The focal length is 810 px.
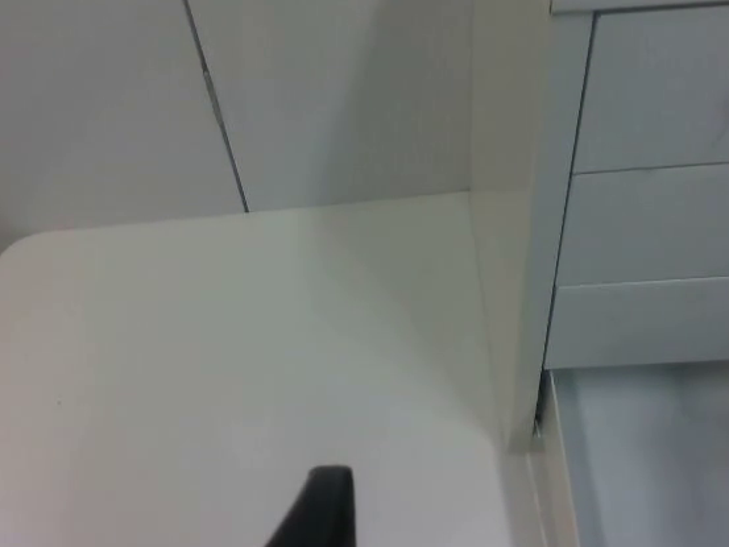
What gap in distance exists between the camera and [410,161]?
67.2 centimetres

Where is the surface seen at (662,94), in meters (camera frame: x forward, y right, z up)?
(0.312, 0.114, 0.069)

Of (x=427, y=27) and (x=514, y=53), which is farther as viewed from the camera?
(x=427, y=27)

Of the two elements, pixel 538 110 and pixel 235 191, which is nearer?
pixel 538 110

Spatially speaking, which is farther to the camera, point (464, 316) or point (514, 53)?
point (464, 316)

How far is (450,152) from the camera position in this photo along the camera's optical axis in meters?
0.666

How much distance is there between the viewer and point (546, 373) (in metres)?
0.470

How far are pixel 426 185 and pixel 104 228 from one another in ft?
0.926

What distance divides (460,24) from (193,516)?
14.99 inches

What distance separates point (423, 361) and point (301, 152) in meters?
0.201

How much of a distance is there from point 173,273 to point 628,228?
1.341 ft

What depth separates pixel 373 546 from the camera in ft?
1.639

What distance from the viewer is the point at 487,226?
1.836 feet

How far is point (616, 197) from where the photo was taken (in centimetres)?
35.4

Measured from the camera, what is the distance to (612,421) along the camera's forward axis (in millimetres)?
514

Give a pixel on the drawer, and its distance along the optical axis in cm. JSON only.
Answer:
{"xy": [661, 477], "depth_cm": 49.1}

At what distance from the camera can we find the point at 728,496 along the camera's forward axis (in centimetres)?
48.2

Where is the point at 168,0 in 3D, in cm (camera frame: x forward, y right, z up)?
(55.1, -13.1, 18.2)
